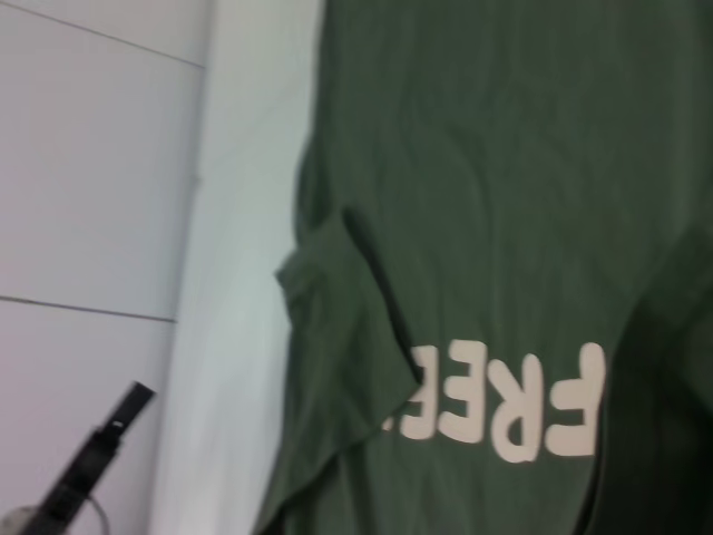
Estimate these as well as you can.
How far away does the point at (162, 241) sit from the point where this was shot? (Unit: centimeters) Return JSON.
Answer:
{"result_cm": 97.4}
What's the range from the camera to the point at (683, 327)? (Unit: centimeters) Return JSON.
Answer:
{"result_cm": 24.4}
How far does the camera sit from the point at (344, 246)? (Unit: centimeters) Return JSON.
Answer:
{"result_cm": 49.6}
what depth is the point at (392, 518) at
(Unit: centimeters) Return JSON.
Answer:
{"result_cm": 39.9}
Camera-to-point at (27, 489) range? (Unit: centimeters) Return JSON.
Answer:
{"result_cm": 83.1}
